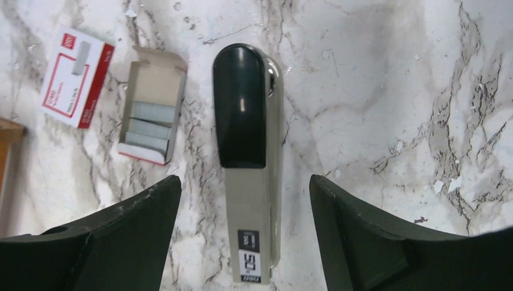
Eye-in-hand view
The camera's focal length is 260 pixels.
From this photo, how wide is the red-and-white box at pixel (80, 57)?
1.7 in.

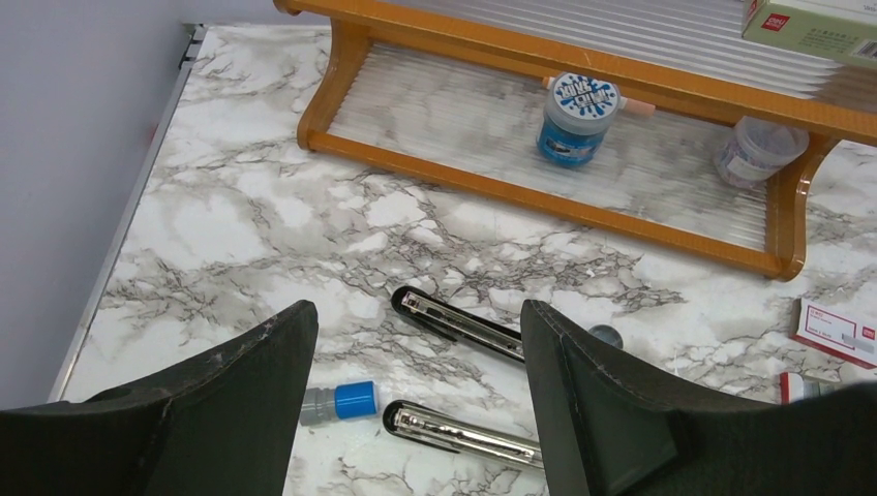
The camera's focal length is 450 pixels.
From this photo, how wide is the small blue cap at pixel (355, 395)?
1.3 in.

